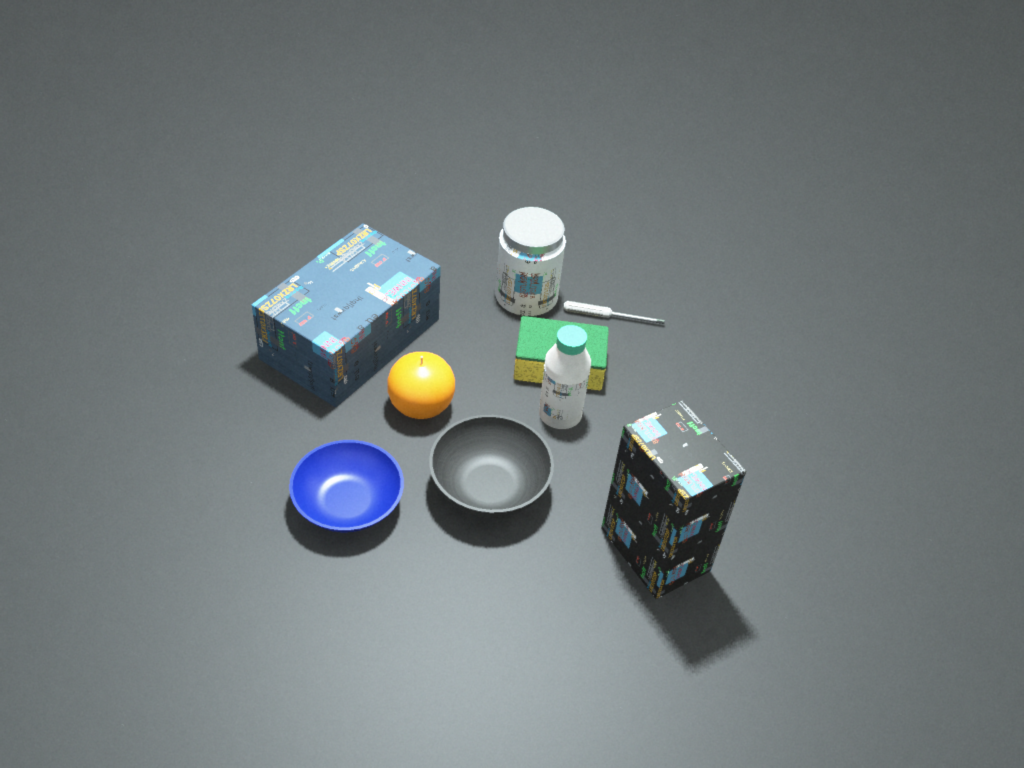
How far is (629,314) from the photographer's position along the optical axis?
1.33m

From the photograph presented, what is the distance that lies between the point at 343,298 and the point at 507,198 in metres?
0.35

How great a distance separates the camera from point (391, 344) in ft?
4.08

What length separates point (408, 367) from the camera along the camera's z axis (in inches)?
46.02

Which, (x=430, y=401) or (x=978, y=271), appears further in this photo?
(x=978, y=271)

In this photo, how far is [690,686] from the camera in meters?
1.01

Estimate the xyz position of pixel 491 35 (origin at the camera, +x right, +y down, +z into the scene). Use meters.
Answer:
(-0.032, -0.538, 1.745)

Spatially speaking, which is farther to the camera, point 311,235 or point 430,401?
point 311,235

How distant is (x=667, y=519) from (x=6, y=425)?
0.68 metres

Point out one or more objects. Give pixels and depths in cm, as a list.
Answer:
- bowl [346,485]: 113.6 cm

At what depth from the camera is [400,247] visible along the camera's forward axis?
1.27 meters

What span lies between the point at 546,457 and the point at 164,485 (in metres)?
0.38

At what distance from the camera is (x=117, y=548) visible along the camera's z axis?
1.07 metres

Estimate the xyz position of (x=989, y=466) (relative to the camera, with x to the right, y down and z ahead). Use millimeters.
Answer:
(515, 89, 1218)

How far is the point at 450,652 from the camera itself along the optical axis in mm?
1022

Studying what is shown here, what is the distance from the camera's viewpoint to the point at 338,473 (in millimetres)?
1143

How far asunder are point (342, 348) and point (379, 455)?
118mm

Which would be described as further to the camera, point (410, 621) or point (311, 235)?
point (311, 235)
